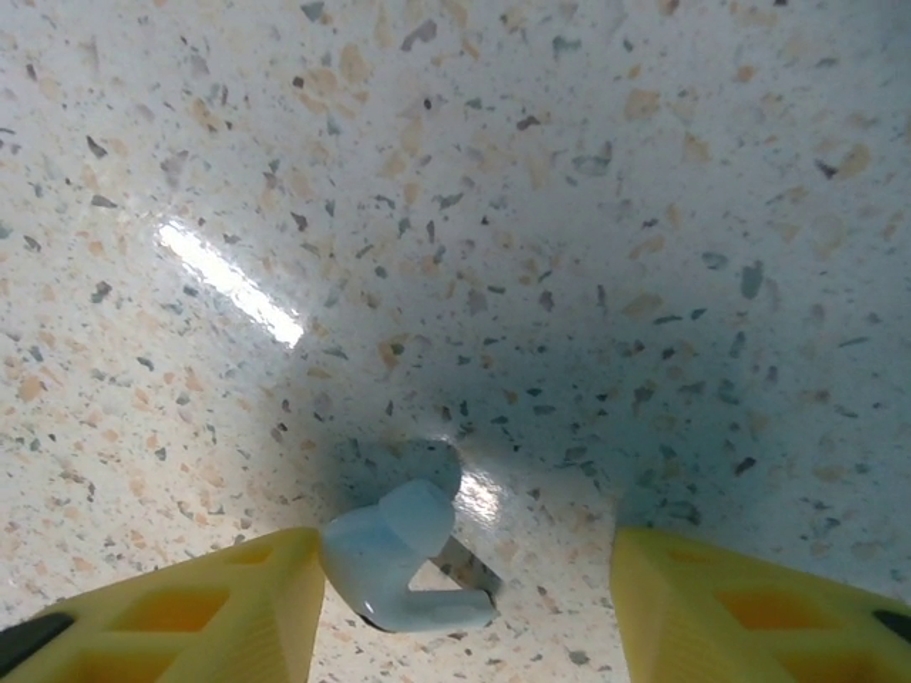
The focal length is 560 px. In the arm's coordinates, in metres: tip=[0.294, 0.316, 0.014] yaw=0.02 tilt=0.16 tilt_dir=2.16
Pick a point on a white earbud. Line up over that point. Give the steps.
White earbud: pixel (375, 547)
Spot straight below the gripper: (467, 543)
Error right in the image ≈ -0.013 m
Error up in the image ≈ 0.009 m
Image right, in the arm's axes = (cos(yaw), sin(yaw)) = (cos(0.02), sin(0.02)) = (1.000, 0.020)
Image up, in the arm's axes = (-sin(yaw), cos(yaw)) = (-0.020, 1.000)
Move = error right × image right + error up × image up = -0.013 × (1.000, 0.020) + 0.009 × (-0.020, 1.000) = (-0.013, 0.009) m
Goal = tip + move = (0.294, 0.316) + (-0.013, 0.009) = (0.281, 0.325) m
Distance to move = √((-0.013)² + 0.009²) = 0.016 m
Lined up to begin with (within 0.02 m)? 0.016 < 0.02, so yes
